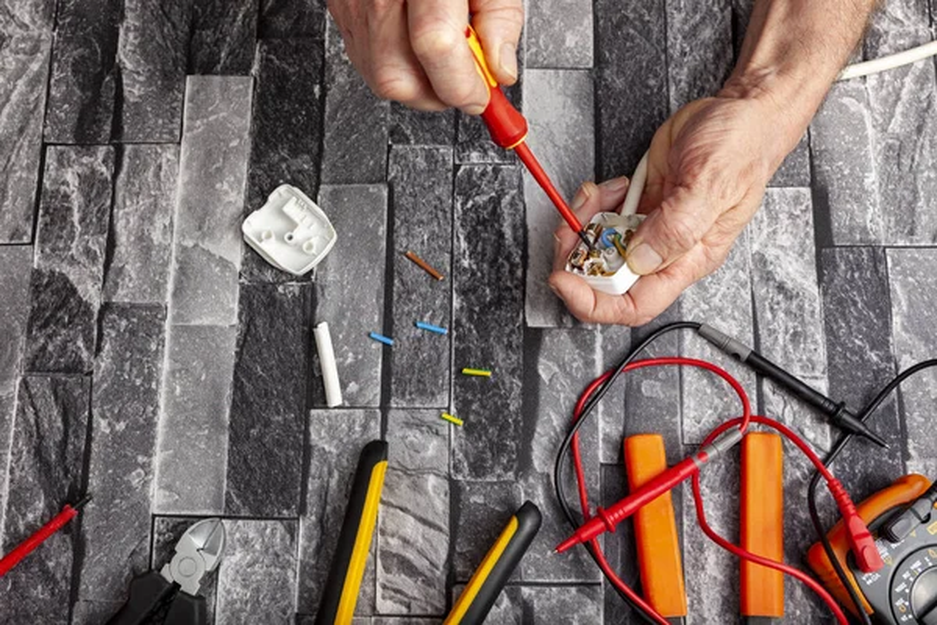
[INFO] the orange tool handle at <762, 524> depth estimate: 61.5 centimetres
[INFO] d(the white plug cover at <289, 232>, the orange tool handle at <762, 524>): 33.3 centimetres
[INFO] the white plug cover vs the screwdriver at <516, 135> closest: the screwdriver
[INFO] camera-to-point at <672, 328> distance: 64.4 centimetres
